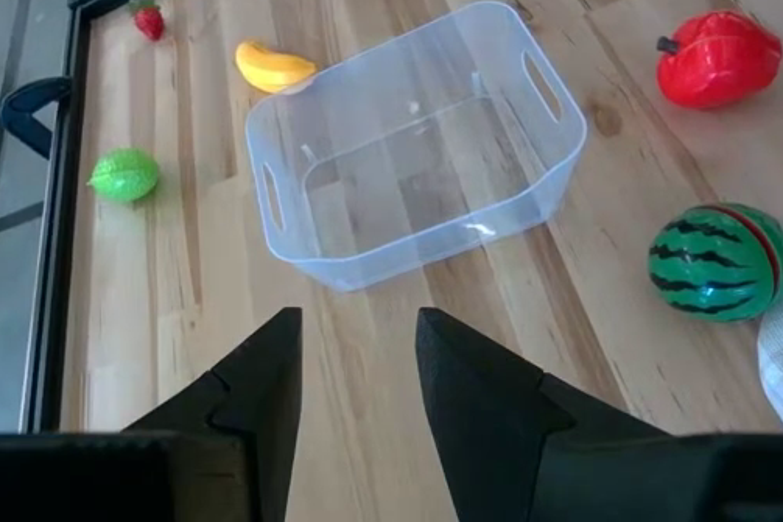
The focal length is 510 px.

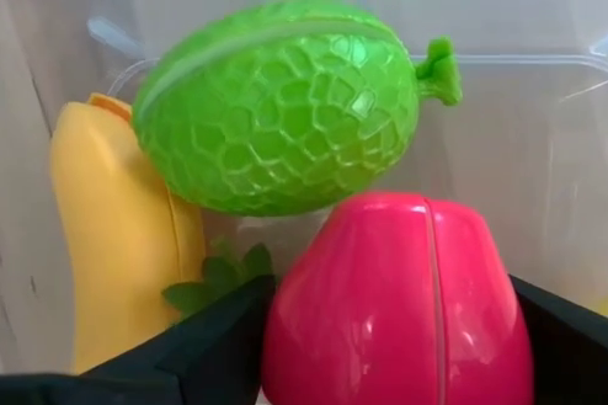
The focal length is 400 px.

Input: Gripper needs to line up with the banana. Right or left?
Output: left
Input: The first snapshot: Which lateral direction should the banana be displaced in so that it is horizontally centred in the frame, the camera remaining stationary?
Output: right
